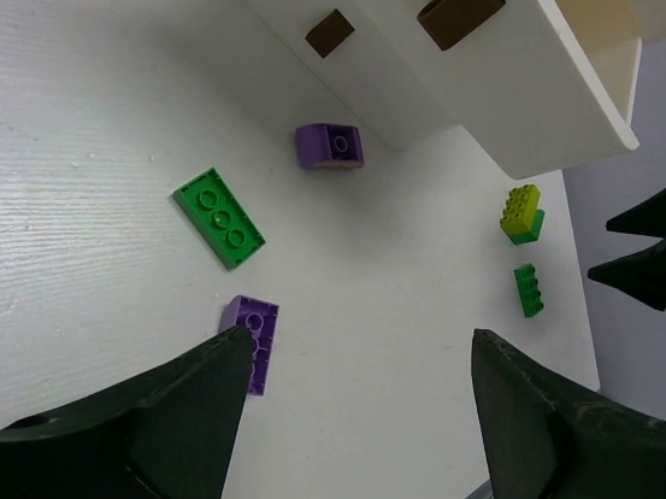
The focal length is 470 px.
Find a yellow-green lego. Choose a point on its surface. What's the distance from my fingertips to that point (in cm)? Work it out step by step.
Where the fingertips would meet: pixel (359, 338), depth ≈ 14.9 cm
Yellow-green lego: pixel (518, 219), depth ≈ 57.0 cm
Ahead = object depth - fingertip depth = 57.0 - 14.9 = 42.1 cm
Right of the fingertips ≈ 17.7 cm
Down from the fingertips ≈ -9.6 cm
Distance = sqrt(ahead^2 + right^2 + down^2) = sqrt(42.1^2 + 17.7^2 + (-9.6)^2) = 46.7 cm
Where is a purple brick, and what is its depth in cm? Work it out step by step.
Location: (325, 145)
Edge pixels: (330, 124), (330, 166)
Size in the image = 166 - 124 = 42 px
Actual size ≈ 3.5 cm
Depth = focal length * actual size / size in the image = 470 * 3.5 / 42 = 39.2 cm
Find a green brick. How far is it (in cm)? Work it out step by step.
Location: (207, 201)
Edge pixels: (192, 181), (248, 257)
Size in the image = sqrt((248 - 192)^2 + (257 - 181)^2) = 94 px
Actual size ≈ 6.3 cm
Depth = focal length * actual size / size in the image = 470 * 6.3 / 94 = 31.5 cm
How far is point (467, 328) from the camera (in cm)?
51.9
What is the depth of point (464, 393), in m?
0.502
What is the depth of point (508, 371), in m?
0.106
